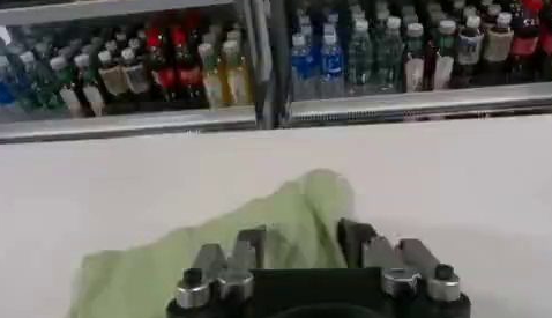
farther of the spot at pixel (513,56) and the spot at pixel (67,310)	The spot at pixel (513,56)
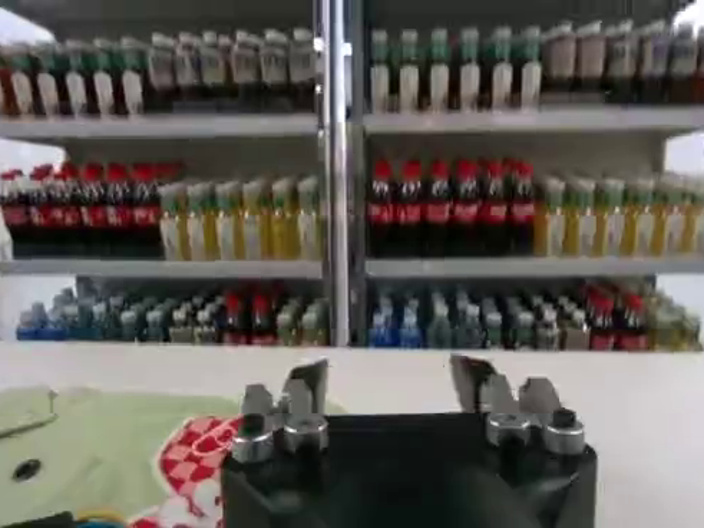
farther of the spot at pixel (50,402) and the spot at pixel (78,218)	The spot at pixel (78,218)
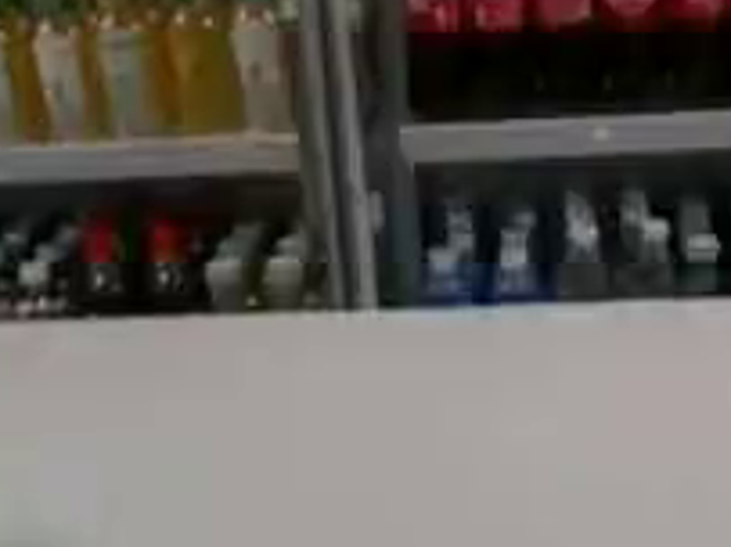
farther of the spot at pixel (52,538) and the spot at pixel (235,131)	The spot at pixel (235,131)
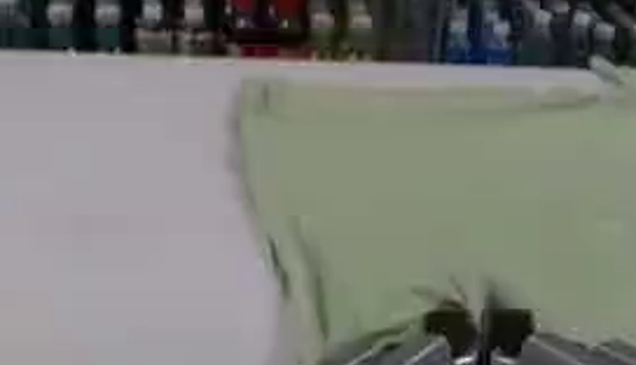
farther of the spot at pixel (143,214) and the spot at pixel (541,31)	The spot at pixel (541,31)
